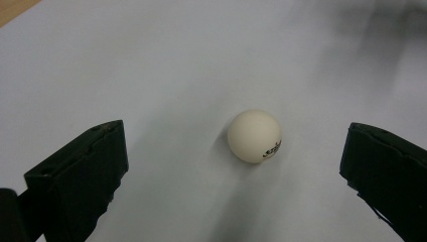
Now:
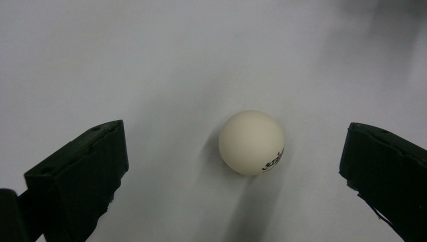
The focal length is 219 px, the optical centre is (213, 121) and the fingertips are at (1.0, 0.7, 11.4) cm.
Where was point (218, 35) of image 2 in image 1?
[228, 50]
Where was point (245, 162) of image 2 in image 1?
[249, 151]
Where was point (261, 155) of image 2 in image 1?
[262, 144]
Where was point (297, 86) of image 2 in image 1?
[296, 92]
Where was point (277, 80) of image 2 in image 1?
[278, 87]
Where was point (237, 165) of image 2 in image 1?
[242, 153]
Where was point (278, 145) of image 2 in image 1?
[276, 137]
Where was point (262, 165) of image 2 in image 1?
[263, 152]
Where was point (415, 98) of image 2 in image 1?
[399, 105]
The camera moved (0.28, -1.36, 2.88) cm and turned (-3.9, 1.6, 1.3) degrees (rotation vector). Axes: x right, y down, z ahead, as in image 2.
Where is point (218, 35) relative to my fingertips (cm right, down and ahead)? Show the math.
In image 1: (228, 50)
Lens distortion: small
Without the rotation = (228, 50) rotated by (3.9, -1.6, -1.3) degrees = (220, 33)
Disparity in x = 220 - 218 = 2 px, too small to triangulate
Estimated depth ≈ 20.1 cm
Right of the camera = (x - centre x) · depth / focal length = (218 - 213) · 20.1 / 219 = 0.5 cm
Down from the camera = (y - centre y) · depth / focal length = (35 - 121) · 20.1 / 219 = -7.9 cm
From the fingertips = (right, down, depth) - fingertips = (0.5, -7.9, 20.1) - (1.0, 0.7, 11.4) = (-0.5, -8.6, 8.7) cm
Would closing now pinch that exact spot? no
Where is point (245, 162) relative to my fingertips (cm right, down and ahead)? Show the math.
In image 1: (249, 151)
Lens distortion: small
Without the rotation = (249, 151) rotated by (3.9, -1.6, -1.3) degrees = (243, 135)
Disparity in y = 135 - 162 = -27 px
Pixels from centre = 135 - 121 = 14 px
Depth = (focal length · move down - pixels from centre · move ahead) / disparity = (219 · (-1.36) - 14 · 2.88) / (-27) = (-297.84 - 40.32) / (-27) = -338.16 / (-27) = 12.5 cm
Right of the camera = (x - centre x) · depth / focal length = (245 - 213) · 12.5 / 219 = 1.8 cm
Down from the camera = (y - centre y) · depth / focal length = (162 - 121) · 12.5 / 219 = 2.3 cm
From the fingertips = (right, down, depth) - fingertips = (1.8, 2.3, 12.5) - (1.0, 0.7, 11.4) = (0.8, 1.6, 1.1) cm
Would closing now pinch that exact spot? no
